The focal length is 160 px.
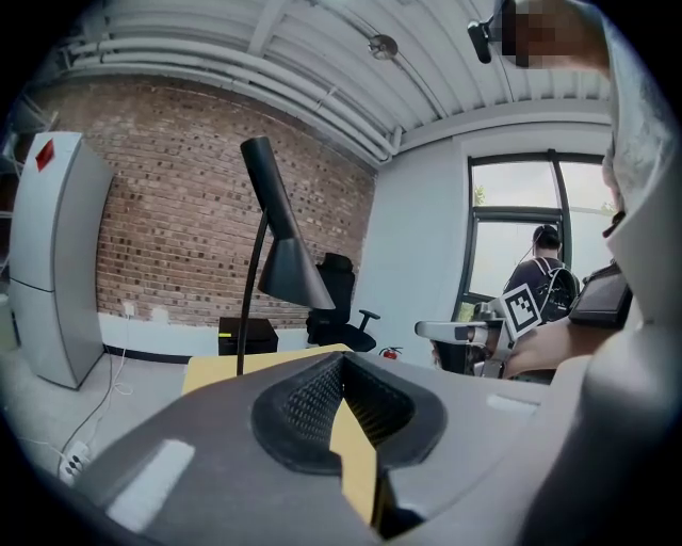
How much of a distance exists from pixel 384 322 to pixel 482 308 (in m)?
1.57

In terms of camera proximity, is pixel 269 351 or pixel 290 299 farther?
pixel 269 351

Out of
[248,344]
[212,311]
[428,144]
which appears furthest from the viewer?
[428,144]

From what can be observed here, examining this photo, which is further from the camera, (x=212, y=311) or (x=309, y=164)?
(x=309, y=164)

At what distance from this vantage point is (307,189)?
1.51m

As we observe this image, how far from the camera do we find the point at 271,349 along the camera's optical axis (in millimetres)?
1068

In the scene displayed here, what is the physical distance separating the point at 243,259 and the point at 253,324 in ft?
1.83

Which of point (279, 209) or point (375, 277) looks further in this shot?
point (375, 277)

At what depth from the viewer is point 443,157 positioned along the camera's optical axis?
1.33 m

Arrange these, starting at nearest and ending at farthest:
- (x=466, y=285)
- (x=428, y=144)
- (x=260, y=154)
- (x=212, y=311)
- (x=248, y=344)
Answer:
(x=260, y=154) < (x=248, y=344) < (x=212, y=311) < (x=466, y=285) < (x=428, y=144)

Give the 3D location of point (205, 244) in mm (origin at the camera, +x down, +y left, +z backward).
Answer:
(-217, 1067, -1052)

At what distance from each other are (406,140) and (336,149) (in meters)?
0.88

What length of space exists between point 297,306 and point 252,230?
87.1 centimetres

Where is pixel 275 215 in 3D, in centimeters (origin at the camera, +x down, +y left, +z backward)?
(-8.3, 9.4, -22.1)

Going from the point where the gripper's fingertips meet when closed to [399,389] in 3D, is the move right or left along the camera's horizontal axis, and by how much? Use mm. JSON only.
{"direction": "right", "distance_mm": 20}

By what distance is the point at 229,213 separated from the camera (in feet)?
3.71

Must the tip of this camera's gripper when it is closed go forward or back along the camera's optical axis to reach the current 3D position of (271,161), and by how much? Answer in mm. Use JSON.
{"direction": "forward", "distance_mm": 82}

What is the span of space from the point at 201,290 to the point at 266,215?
4.432 feet

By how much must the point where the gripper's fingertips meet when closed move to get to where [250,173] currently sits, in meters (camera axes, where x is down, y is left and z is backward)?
(-0.193, 0.132, -0.079)

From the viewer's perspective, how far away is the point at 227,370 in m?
0.38

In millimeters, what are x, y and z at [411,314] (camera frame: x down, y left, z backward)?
(418, -721, -1476)

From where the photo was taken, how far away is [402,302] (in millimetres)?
1578

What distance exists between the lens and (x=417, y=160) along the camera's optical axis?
1.59 metres

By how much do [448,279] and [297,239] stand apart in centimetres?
145.5

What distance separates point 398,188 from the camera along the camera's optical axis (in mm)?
1781

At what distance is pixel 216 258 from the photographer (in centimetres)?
112.5

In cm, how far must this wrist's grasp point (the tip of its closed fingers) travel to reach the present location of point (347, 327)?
154.4
